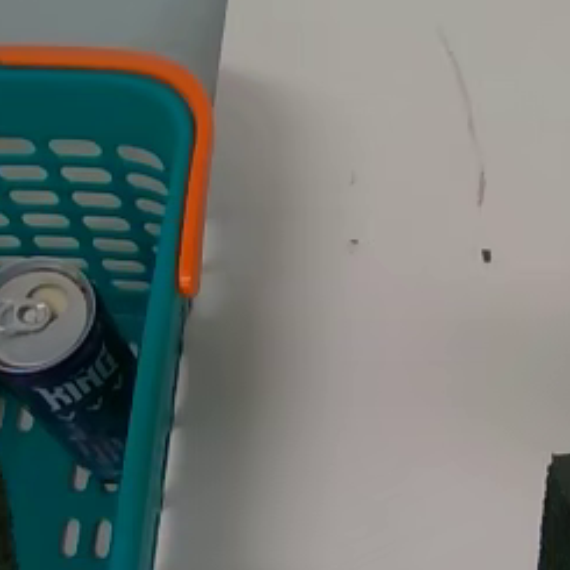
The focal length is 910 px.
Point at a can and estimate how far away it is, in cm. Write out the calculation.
Pixel: (45, 336)
Edges: (26, 404), (110, 321)
Span in the image = sqrt((110 - 26)^2 + (404 - 321)^2) = 118 px
Actual span ≈ 5.2 cm
Distance from the camera = focal length * actual span / span in the image = 910 * 5.2 / 118 = 40.1 cm
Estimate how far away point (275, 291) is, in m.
0.394
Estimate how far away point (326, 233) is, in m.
0.404
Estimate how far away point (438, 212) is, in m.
0.405
